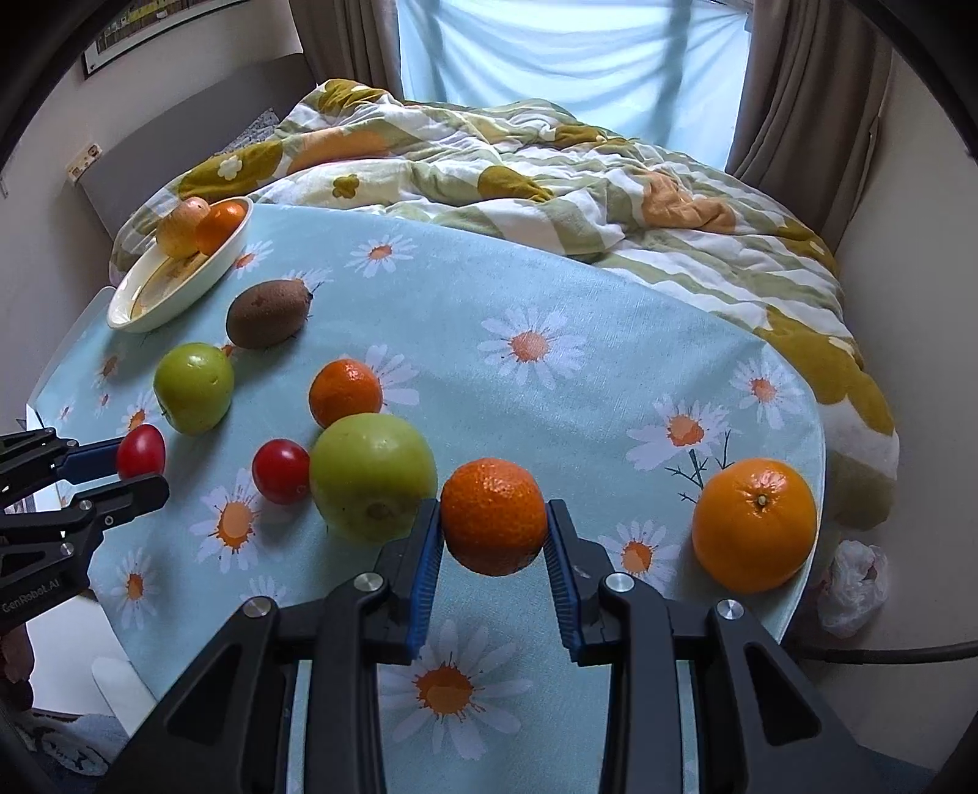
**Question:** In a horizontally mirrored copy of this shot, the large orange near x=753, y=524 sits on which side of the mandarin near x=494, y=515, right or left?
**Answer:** left

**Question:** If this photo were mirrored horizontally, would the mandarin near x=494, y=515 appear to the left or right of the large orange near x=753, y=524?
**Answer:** right

